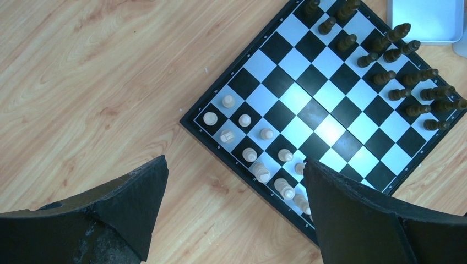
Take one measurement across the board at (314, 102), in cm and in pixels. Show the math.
True size: about 27.9 cm
Opposite edges: (250, 43), (401, 182)
Size in pixels = sqrt((401 - 250)^2 + (182 - 43)^2) = 205 px
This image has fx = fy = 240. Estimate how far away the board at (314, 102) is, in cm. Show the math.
Distance = focal length * true size / size in pixels = 240 * 27.9 / 205 = 32.7 cm
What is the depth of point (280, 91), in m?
0.314
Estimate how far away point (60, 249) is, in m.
0.059
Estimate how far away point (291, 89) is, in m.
0.315
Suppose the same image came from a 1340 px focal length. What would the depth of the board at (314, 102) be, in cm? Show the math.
Distance = focal length * true size / size in pixels = 1340 * 27.9 / 205 = 182.4 cm
